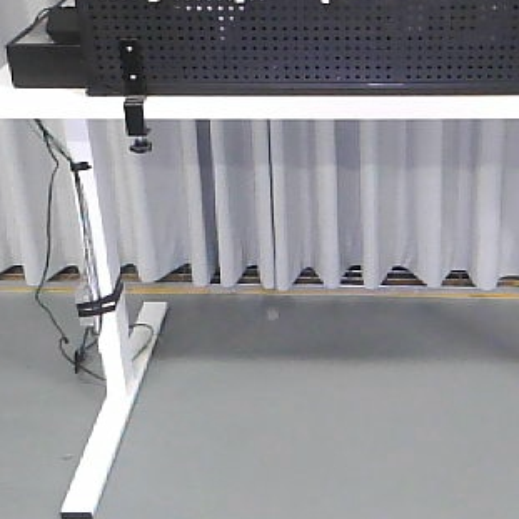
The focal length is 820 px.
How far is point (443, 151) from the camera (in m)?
2.05
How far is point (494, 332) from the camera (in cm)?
210.4
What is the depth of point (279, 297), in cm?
219.6
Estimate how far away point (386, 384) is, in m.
1.94
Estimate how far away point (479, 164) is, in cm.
207.4
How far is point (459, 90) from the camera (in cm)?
127.7
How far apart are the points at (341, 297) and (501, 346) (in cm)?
46.2
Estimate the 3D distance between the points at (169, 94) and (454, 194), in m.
1.07
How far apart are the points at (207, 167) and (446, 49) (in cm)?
100.2
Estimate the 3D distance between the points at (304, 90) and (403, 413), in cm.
88.9
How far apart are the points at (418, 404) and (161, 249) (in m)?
0.81
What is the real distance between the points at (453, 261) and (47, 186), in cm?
110.9
